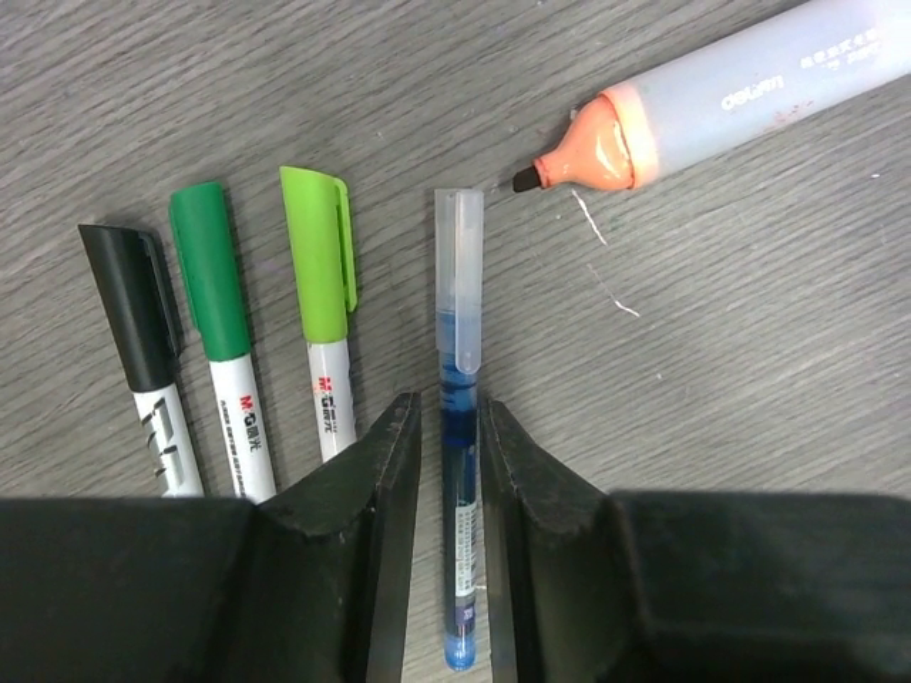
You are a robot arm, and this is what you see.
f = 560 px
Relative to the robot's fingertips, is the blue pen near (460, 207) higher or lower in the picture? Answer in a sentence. In the picture, the blue pen near (460, 207) appears higher than the robot's fingertips.
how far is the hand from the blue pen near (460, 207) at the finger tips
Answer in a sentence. I estimate 0.054 metres.
